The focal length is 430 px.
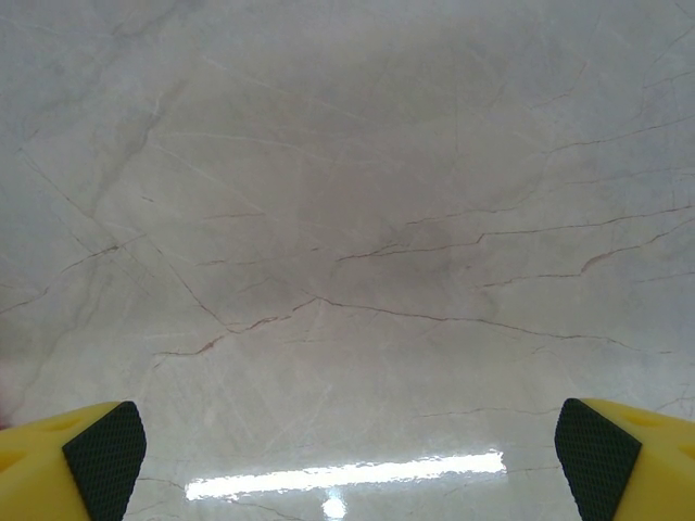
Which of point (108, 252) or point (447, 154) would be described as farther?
point (108, 252)

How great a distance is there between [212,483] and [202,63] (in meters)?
0.160

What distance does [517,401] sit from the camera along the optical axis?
14.5cm

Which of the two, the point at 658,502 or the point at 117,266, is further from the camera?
the point at 117,266

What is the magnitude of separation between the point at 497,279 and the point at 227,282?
0.319 ft

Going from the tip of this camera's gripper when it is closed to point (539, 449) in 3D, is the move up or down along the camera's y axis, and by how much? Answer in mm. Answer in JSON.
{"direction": "down", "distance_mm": 29}

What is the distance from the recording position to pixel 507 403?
146 millimetres

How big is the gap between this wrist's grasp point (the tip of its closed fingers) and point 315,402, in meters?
0.066

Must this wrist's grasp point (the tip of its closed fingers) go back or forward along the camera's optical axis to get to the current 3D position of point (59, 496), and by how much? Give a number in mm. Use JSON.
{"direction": "back", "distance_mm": 24}

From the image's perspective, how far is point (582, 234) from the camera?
0.461ft

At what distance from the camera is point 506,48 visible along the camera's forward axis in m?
0.142

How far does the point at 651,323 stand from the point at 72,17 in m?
0.240

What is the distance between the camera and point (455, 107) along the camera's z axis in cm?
14.6

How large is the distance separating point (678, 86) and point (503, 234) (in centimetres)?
7.1

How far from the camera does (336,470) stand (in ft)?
0.510

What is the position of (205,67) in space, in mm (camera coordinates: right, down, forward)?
(-51, -73, 159)

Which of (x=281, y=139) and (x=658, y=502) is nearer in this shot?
(x=658, y=502)

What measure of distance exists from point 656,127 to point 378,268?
101 millimetres

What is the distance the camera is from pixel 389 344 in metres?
0.151

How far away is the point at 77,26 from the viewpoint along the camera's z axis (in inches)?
6.56

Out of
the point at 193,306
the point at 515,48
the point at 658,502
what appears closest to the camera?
the point at 658,502

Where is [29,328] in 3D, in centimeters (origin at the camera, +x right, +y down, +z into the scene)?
(-12.8, 2.7, 17.4)

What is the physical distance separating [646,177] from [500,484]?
11.4 cm

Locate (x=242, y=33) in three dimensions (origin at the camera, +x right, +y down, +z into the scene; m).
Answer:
(-0.037, -0.085, 0.156)

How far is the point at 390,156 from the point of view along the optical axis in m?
0.149

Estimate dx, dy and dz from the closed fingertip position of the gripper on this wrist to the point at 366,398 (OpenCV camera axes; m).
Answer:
(0.007, 0.014, 0.060)

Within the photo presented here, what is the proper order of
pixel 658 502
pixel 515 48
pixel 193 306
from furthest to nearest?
pixel 193 306 → pixel 515 48 → pixel 658 502
